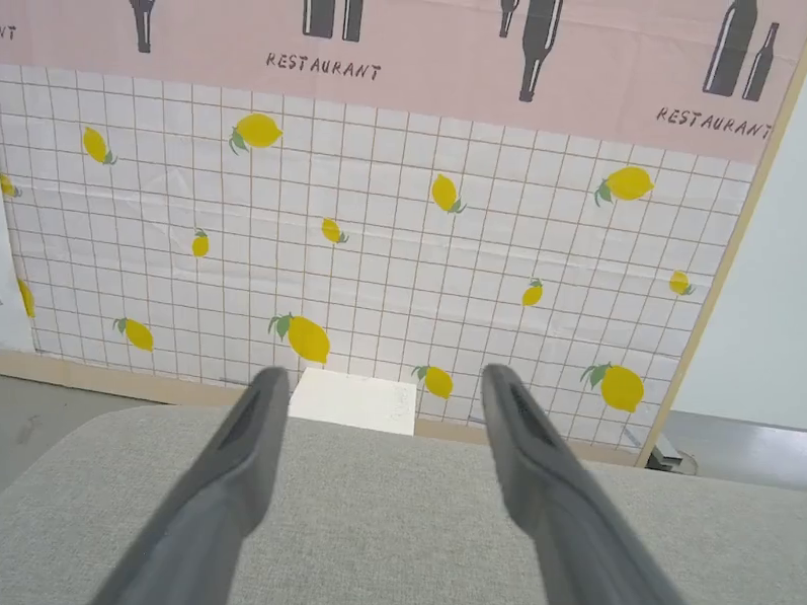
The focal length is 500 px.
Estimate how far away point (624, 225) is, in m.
0.80
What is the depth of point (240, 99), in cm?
78.0
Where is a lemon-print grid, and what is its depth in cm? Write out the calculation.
Position in the image: (409, 292)
Edge pixels: (15, 198), (698, 309)
Span in pixels = sqrt((698 - 15)**2 + (309 - 198)**2) = 692 px
Physical span ~ 123.8 cm
Depth = focal length * physical span / span in pixels = 500 * 123.8 / 692 = 89.5 cm
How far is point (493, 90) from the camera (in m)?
0.74
